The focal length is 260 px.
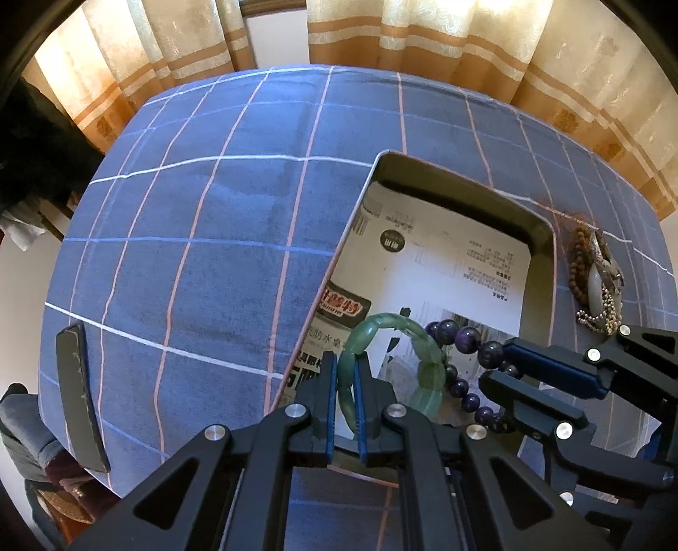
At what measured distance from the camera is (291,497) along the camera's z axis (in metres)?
0.137

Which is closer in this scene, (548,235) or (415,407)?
(415,407)

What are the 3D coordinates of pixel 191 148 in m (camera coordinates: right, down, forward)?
(-0.167, -0.159, 0.222)

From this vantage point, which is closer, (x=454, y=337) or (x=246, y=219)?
(x=454, y=337)

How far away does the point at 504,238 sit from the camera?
18.6 cm

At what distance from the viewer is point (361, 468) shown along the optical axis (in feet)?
0.398

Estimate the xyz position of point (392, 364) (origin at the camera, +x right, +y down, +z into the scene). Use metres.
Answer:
(0.034, 0.048, 0.167)

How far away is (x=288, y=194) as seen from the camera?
0.663 feet

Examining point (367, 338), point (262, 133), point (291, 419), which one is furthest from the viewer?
point (262, 133)

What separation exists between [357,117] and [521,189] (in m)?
0.190

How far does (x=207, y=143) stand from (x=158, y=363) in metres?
0.226

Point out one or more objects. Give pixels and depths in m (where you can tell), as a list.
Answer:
- green bracelet (428, 360)
- blue checked cloth (212, 254): 0.187 m

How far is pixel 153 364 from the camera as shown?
161 millimetres

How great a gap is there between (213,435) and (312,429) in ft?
0.102

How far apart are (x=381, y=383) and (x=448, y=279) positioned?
117 mm

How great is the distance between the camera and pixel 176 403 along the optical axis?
0.154m

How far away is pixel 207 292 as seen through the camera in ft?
0.586

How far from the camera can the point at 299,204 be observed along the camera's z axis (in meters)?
0.199
